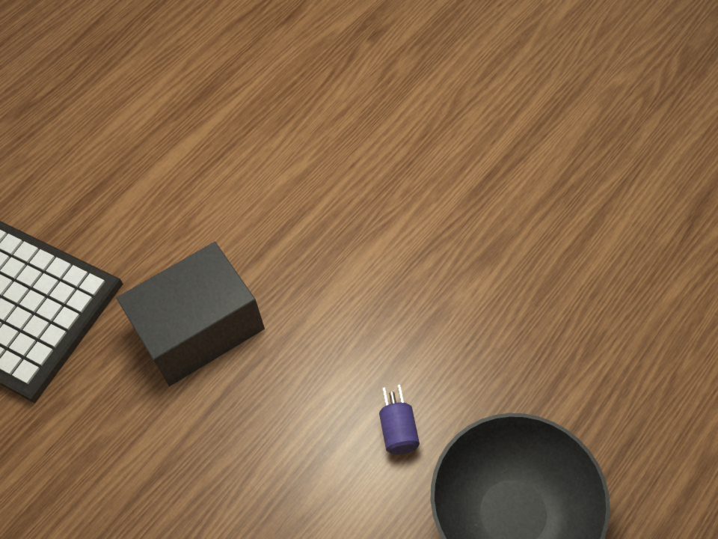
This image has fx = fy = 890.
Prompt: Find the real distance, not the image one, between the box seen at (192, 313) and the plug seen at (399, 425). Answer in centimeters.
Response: ~19.2cm

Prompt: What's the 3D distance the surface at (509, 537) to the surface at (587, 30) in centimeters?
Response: 54.3cm or so.

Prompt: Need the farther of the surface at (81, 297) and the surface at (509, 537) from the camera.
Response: The surface at (81, 297) is further away.

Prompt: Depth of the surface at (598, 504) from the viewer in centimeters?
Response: 66.5cm, roughly.

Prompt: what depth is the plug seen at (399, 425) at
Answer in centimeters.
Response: Looks like 71.2cm.

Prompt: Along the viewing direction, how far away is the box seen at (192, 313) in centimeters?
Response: About 73.7cm.

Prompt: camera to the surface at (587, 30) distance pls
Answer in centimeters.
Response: It's 94.8cm away.

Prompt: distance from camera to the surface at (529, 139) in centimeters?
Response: The depth is 88.0cm.

